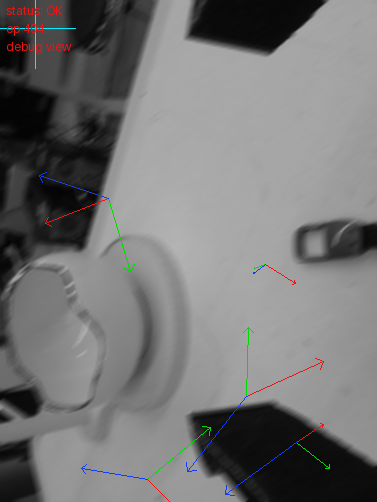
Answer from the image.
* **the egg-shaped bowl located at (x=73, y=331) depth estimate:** 35.9 centimeters
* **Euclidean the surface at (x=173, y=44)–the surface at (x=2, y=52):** 241.5 centimeters
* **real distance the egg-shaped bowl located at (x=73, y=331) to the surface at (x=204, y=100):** 24.2 centimeters
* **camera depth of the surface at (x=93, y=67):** 213.7 centimeters
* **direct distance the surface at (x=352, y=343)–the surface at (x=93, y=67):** 230.7 centimeters
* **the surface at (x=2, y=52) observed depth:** 225.6 centimeters
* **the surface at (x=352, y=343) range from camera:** 19.3 centimeters
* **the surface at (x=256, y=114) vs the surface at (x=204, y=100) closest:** the surface at (x=256, y=114)
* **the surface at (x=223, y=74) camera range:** 28.8 centimeters
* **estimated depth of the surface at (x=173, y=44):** 34.3 centimeters
